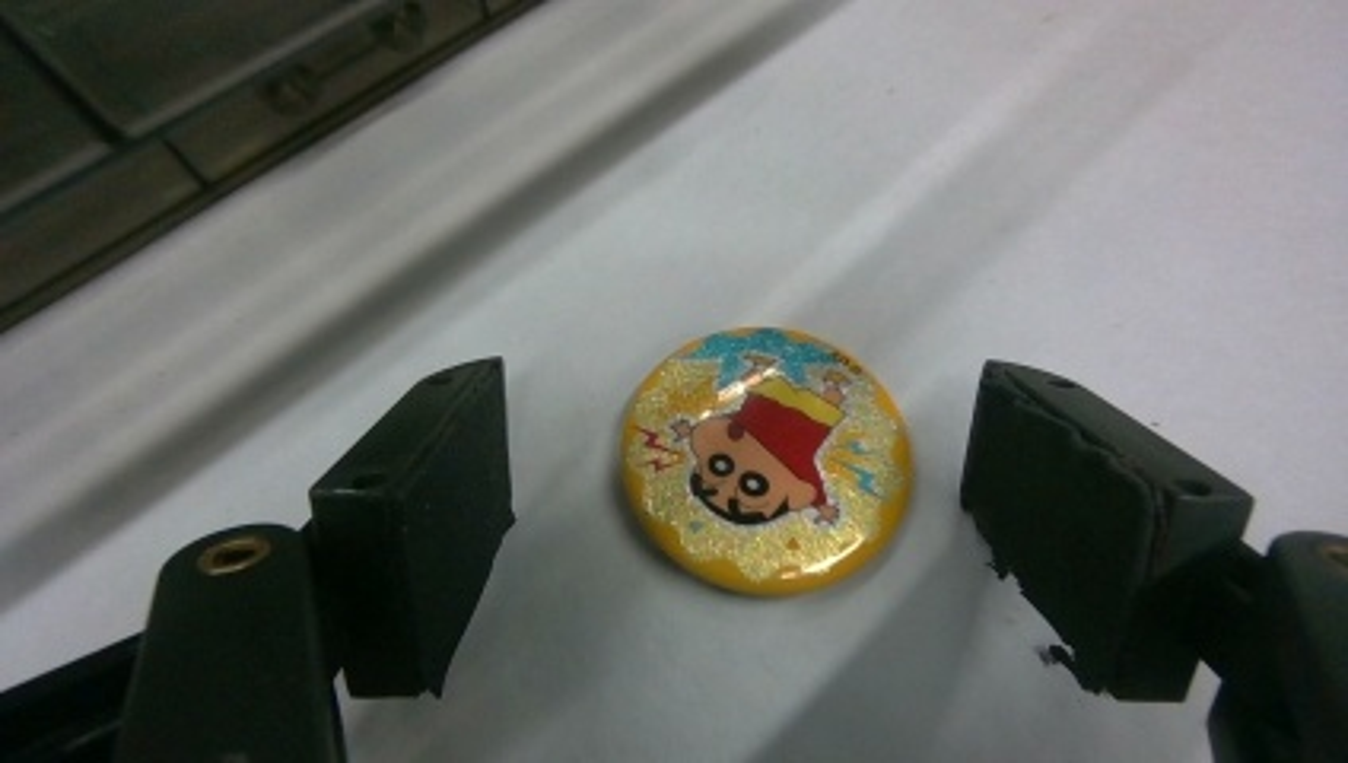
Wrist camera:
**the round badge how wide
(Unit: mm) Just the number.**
43

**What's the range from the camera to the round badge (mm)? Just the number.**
105

